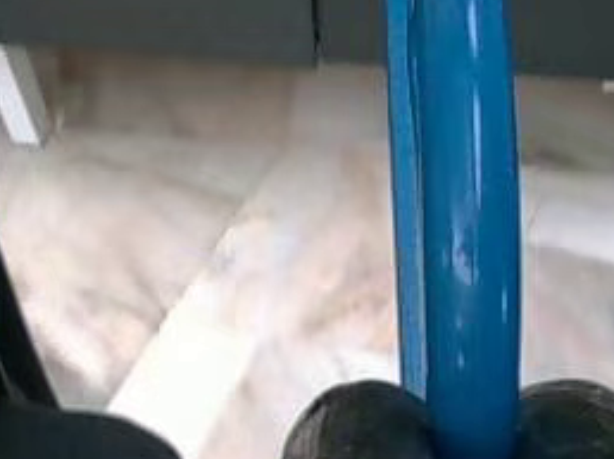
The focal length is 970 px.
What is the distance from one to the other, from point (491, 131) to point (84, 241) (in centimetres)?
101.9

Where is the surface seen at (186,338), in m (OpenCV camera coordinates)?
(-0.120, 0.113, 0.992)

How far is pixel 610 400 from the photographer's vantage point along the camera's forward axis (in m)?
0.084

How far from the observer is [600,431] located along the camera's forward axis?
0.077m

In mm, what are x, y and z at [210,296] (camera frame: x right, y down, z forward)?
(-99, 71, 1024)

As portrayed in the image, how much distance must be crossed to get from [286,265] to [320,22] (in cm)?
26.5

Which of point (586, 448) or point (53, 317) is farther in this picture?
point (53, 317)

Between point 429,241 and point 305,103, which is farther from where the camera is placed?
point 305,103

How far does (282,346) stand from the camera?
978 millimetres

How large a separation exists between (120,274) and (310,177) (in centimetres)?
24.3

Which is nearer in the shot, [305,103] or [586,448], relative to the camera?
[586,448]

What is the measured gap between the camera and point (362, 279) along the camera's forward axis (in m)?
1.026

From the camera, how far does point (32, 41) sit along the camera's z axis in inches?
38.83

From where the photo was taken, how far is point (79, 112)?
1210mm

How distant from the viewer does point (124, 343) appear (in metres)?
0.990

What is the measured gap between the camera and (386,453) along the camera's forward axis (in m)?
0.077

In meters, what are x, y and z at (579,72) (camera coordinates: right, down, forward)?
(0.251, -0.143, 0.890)

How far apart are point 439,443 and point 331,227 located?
992mm

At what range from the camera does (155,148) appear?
1170 mm

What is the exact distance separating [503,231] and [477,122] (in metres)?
0.010

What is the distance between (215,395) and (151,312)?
0.125m
